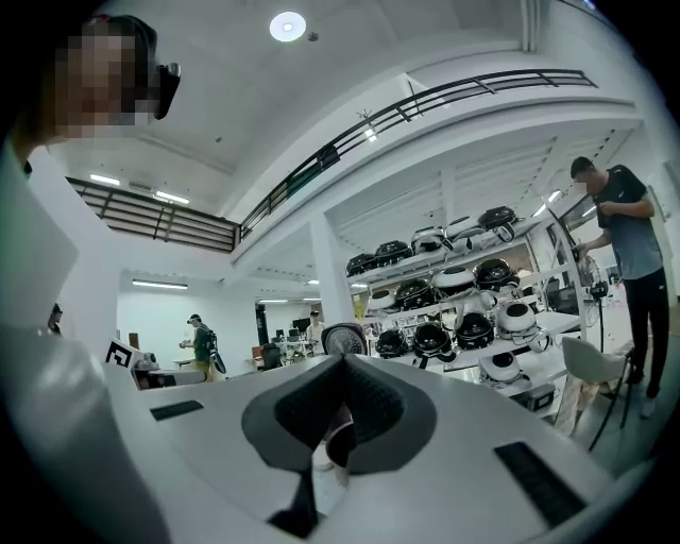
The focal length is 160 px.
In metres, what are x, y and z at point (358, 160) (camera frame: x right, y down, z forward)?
(0.151, -1.195, 1.427)

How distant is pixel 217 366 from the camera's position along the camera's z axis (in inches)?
95.62

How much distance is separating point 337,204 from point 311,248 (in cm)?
162.1

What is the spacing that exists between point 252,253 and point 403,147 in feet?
8.792

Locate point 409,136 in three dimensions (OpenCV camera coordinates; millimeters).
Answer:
(631, -1356, 1182)

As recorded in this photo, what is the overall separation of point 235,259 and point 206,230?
38.65 inches

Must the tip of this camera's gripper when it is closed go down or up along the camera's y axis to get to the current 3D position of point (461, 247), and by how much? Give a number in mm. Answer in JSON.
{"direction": "up", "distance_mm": 282}

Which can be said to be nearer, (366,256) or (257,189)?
(366,256)

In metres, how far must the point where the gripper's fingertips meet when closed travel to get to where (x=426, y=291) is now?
1.372

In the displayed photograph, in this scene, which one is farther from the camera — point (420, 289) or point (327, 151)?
point (327, 151)

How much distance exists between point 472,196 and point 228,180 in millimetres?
5809

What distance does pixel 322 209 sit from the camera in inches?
68.54

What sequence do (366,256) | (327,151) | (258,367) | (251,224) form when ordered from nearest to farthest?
1. (366,256)
2. (327,151)
3. (251,224)
4. (258,367)

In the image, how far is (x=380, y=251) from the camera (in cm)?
138.9

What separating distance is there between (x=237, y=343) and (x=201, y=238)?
9.283 ft

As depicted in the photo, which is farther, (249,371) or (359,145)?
(249,371)

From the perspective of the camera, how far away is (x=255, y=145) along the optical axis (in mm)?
2854

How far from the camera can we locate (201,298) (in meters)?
3.243

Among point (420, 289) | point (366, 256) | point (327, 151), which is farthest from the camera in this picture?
point (327, 151)

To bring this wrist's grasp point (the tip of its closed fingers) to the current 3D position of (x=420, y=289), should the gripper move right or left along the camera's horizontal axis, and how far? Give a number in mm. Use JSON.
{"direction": "right", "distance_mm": 648}

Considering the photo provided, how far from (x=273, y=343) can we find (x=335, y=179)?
4.220 metres

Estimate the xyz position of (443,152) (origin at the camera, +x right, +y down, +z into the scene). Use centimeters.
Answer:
(89.7, -112.8, 108.8)

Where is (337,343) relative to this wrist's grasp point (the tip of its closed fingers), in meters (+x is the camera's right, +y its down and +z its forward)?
(-0.029, 0.315, 0.748)

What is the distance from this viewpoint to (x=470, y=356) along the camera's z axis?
97.4cm

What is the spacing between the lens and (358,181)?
59.70 inches

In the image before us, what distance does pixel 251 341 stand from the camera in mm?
4089

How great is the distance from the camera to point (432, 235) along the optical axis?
1218 millimetres
